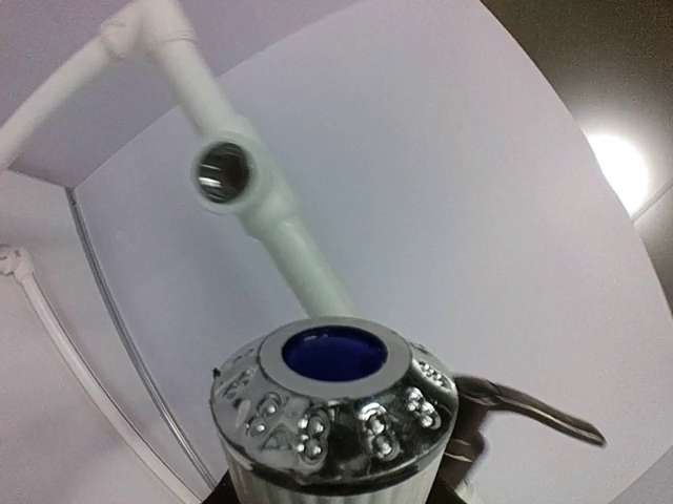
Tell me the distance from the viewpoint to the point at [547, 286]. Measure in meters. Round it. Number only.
0.54
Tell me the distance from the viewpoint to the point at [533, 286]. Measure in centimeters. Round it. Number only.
54
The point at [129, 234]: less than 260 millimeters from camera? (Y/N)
N.
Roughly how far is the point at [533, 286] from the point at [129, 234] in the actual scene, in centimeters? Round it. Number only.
72
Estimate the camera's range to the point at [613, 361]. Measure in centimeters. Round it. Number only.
52
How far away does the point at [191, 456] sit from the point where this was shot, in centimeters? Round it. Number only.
54
